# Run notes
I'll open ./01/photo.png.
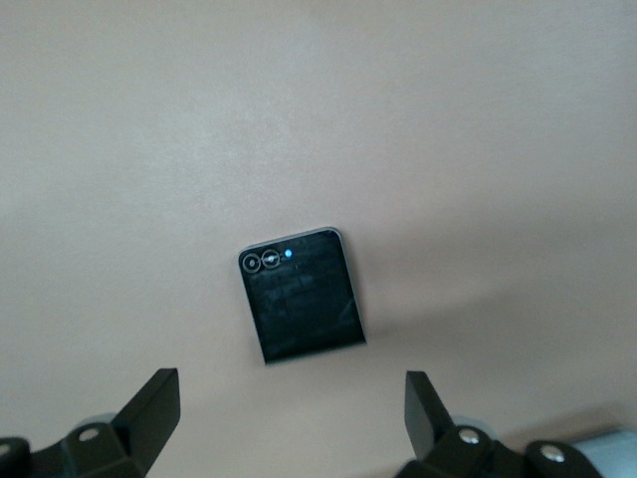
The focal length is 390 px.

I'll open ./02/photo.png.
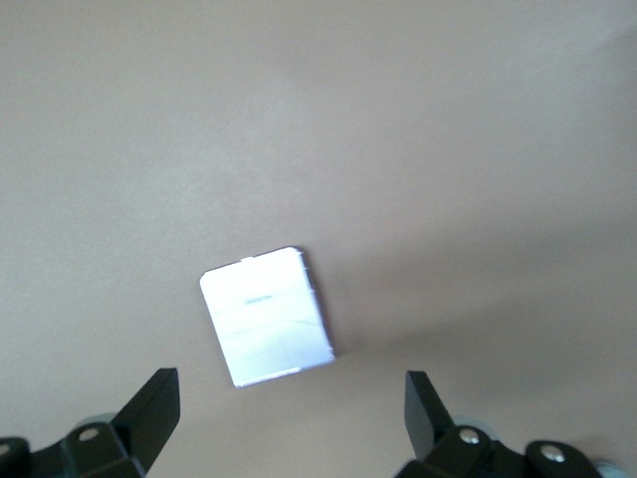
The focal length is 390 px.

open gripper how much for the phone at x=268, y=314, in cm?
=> 8.0 centimeters.
